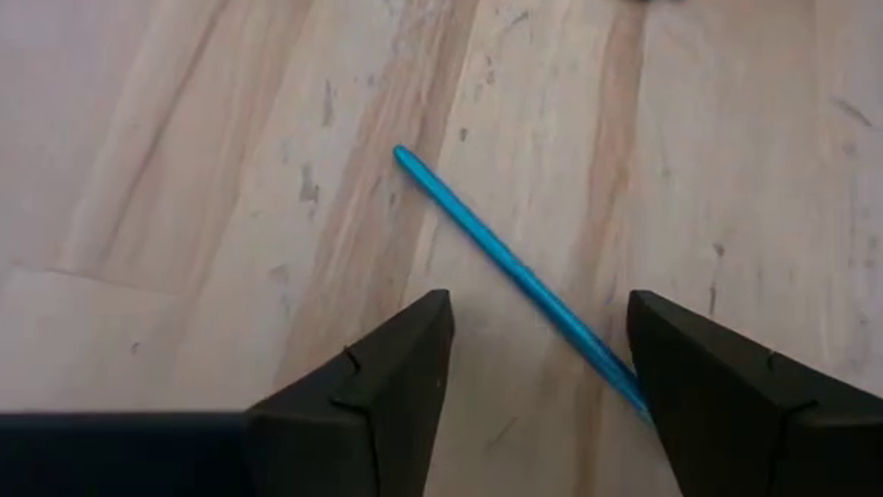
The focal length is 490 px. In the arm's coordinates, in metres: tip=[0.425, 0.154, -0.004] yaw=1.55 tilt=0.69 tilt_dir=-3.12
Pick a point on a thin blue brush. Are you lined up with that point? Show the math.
Thin blue brush: pixel (502, 260)
Spot straight below the gripper: (536, 309)
Gap right in the picture ≈ -0.007 m
Gap up in the picture ≈ 0.011 m
Picture right, in the arm's axes = (cos(yaw), sin(yaw)) = (cos(1.55), sin(1.55)) = (0.021, 1.000)
Picture up, in the arm's axes = (-sin(yaw), cos(yaw)) = (-1.000, 0.021)
Move = gap right × picture right + gap up × picture up = -0.007 × (0.021, 1.000) + 0.011 × (-1.000, 0.021) = (-0.011, -0.007) m
Target = tip + move = (0.425, 0.154) + (-0.011, -0.007) = (0.414, 0.147) m
Distance to move = √((-0.011)² + (-0.007)²) = 0.013 m
Lined up (within 0.02 m)? 0.013 < 0.02, so yes
